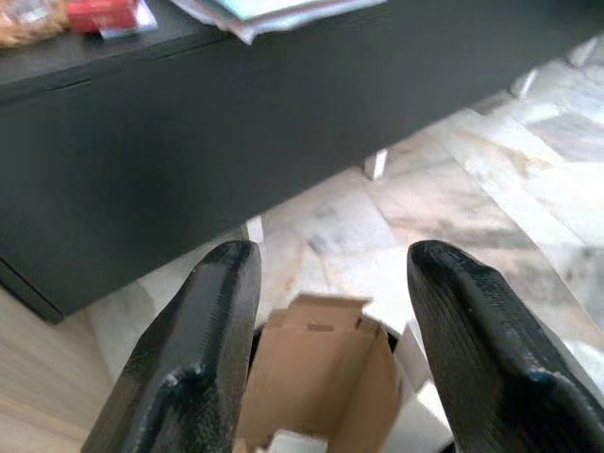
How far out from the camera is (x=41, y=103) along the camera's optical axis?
36.8cm

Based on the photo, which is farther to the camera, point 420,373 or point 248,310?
point 420,373

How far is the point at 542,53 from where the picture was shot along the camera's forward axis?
0.96m

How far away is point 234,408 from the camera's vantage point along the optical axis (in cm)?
7.0

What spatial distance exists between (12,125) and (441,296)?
43.6 cm

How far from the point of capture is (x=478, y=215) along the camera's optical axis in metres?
0.99

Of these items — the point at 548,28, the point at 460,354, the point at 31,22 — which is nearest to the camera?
the point at 460,354

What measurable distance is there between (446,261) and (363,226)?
888mm

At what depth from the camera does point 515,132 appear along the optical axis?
3.965 feet

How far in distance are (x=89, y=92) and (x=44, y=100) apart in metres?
0.04

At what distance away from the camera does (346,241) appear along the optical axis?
93.4 cm

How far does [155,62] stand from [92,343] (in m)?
0.57

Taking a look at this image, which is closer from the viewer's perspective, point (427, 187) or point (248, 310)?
point (248, 310)

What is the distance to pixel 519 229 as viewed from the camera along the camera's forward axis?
96.6 centimetres

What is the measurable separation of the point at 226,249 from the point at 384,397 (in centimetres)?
41.7

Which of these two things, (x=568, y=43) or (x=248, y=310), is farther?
(x=568, y=43)

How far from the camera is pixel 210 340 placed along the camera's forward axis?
61mm

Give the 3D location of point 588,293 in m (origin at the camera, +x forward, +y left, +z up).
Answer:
(0.862, -0.647, -0.164)

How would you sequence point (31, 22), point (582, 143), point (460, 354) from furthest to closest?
point (582, 143), point (31, 22), point (460, 354)

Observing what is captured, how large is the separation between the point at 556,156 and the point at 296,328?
107.7cm

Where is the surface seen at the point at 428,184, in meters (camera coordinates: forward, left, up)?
(1.056, -0.344, 0.107)

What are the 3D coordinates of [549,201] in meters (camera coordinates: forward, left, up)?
(1.026, -0.663, 0.057)

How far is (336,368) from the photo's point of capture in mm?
511
